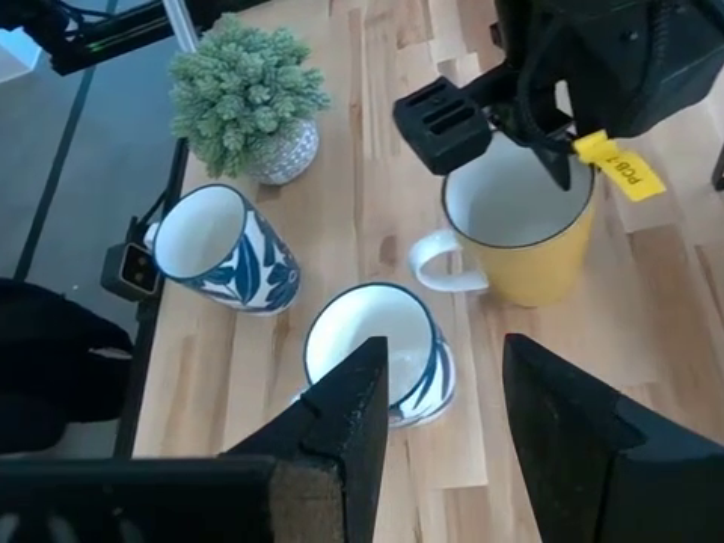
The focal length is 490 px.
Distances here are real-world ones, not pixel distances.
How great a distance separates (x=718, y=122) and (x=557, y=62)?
26.8cm

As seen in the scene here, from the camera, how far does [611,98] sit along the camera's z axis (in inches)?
7.75

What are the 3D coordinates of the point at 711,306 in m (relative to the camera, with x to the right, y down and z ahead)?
(0.248, 0.025, 0.326)

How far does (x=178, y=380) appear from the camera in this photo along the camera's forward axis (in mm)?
471

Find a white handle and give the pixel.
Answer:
(432, 266)

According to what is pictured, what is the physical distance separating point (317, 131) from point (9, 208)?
2.371m

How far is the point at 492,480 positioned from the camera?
334 millimetres

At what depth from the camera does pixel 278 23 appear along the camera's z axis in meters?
0.671

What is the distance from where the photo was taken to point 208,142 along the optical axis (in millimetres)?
447

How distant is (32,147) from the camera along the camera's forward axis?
2.515m

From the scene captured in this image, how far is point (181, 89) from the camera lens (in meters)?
0.441

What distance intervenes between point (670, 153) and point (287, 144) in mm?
338

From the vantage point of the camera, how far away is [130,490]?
0.036 meters

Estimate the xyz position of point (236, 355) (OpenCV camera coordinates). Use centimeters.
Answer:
(-11.5, 7.7, 46.0)

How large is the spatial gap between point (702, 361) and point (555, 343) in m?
0.097

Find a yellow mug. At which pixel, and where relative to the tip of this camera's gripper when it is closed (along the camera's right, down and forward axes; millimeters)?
(521,225), offset (84, -49, 201)

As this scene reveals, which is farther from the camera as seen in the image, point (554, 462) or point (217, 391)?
point (217, 391)

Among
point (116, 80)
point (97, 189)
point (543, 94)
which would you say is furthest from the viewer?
point (116, 80)

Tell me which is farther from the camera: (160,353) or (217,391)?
(160,353)
